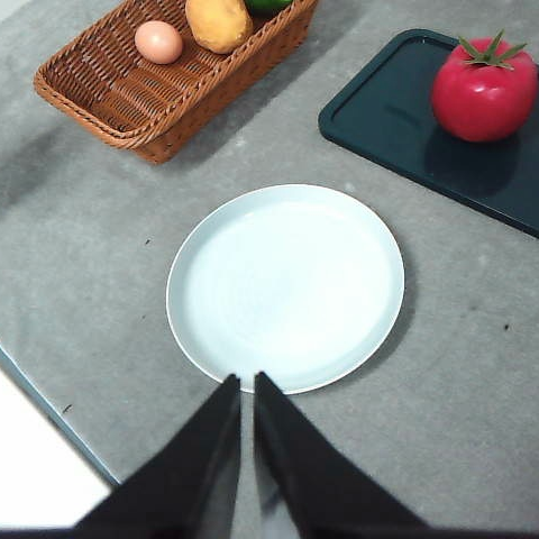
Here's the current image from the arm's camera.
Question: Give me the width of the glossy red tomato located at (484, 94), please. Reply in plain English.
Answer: About 75 millimeters across.

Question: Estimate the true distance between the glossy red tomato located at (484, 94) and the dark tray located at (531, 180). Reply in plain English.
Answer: I get 79 millimeters.

